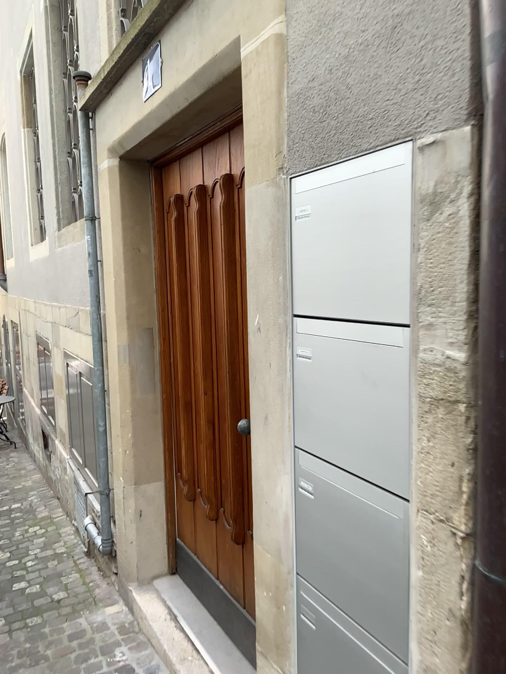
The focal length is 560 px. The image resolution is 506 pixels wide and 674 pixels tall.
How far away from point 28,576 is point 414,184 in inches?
138

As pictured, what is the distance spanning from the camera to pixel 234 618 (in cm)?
230

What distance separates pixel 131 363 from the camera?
2824mm

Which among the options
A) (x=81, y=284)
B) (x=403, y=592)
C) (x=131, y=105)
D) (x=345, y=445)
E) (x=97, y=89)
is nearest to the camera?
(x=403, y=592)

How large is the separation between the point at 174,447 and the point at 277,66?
198 cm

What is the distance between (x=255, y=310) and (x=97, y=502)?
2.40m

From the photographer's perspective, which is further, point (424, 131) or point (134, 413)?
point (134, 413)

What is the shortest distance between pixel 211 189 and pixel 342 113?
119cm

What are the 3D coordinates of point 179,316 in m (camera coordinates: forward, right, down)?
(2.64, -0.35, -0.09)

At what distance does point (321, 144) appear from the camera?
3.86 feet

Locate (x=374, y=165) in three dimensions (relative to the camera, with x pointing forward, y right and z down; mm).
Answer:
(1036, 221, -311)

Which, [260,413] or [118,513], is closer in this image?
[260,413]

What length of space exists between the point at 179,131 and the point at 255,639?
5.85 ft

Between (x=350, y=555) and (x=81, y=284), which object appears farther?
(x=81, y=284)

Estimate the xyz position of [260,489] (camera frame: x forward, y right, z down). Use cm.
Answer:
(150, 2, 41)

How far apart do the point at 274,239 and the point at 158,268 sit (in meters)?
1.45

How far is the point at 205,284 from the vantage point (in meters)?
2.33

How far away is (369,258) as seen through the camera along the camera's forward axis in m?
1.07

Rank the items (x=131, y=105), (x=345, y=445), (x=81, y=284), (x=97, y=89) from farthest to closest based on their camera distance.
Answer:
(x=81, y=284) > (x=97, y=89) > (x=131, y=105) > (x=345, y=445)

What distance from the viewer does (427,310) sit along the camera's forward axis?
93cm

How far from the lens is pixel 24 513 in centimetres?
464

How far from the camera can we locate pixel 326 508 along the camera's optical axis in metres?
1.25

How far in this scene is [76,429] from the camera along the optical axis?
15.0ft
